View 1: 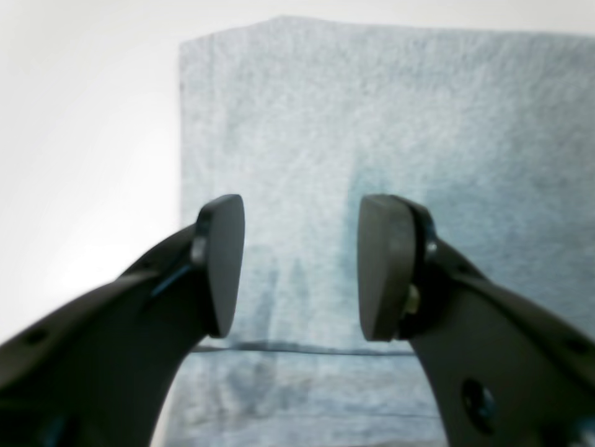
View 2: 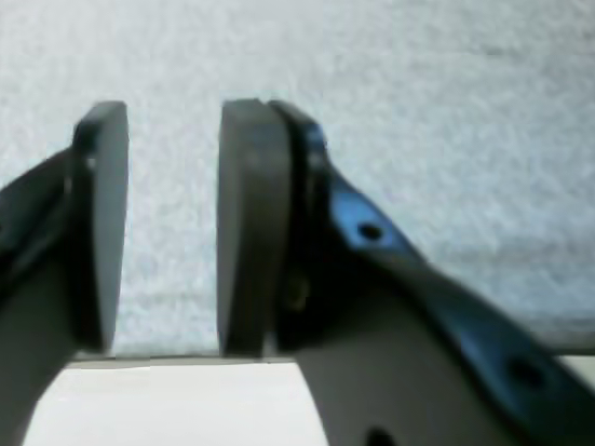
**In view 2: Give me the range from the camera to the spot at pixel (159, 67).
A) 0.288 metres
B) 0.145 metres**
A

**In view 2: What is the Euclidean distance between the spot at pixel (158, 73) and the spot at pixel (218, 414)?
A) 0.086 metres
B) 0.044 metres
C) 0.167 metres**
C

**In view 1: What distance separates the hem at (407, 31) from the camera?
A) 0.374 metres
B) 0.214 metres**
B

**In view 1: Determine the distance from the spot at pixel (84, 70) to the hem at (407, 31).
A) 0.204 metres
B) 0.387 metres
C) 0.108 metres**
A

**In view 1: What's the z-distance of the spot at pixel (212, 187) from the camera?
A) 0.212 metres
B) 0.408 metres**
A

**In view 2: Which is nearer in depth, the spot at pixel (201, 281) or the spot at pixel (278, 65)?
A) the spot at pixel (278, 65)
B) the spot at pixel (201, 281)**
B

